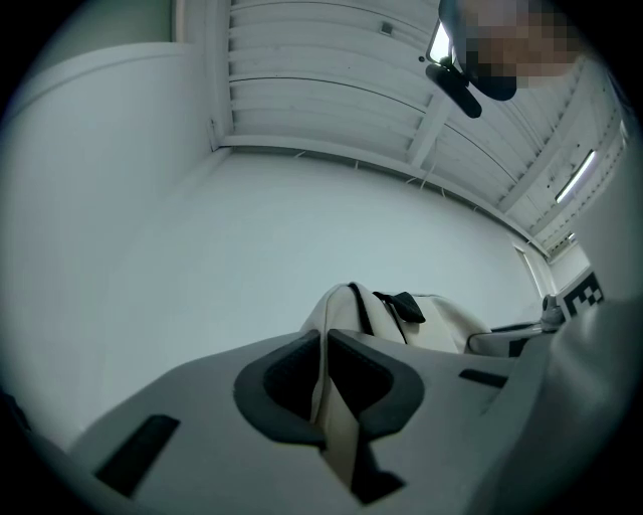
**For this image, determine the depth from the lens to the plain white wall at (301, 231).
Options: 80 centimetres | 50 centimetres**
80 centimetres

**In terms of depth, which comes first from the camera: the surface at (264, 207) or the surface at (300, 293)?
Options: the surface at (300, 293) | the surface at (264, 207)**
the surface at (300, 293)

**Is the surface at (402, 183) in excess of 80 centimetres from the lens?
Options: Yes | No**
Yes

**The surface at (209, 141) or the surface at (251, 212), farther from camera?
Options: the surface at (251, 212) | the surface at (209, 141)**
the surface at (209, 141)

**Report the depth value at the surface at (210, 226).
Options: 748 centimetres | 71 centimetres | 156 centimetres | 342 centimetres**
71 centimetres

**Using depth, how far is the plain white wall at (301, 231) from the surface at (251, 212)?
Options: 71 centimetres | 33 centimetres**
33 centimetres

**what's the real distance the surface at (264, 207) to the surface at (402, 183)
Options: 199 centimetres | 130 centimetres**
130 centimetres

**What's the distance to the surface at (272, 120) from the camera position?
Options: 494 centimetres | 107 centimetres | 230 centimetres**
107 centimetres

